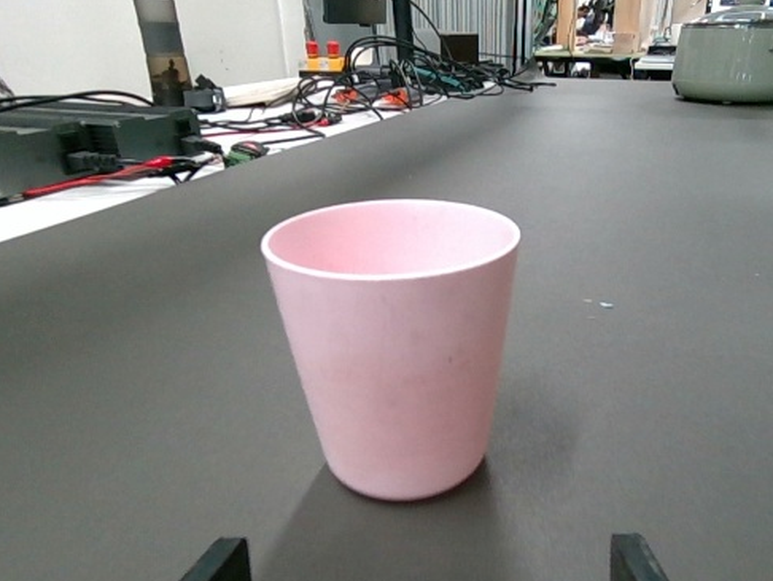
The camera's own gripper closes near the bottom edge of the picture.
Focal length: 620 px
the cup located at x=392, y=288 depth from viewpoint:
15 cm
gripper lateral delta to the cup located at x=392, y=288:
left 1 cm
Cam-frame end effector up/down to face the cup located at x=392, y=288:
up
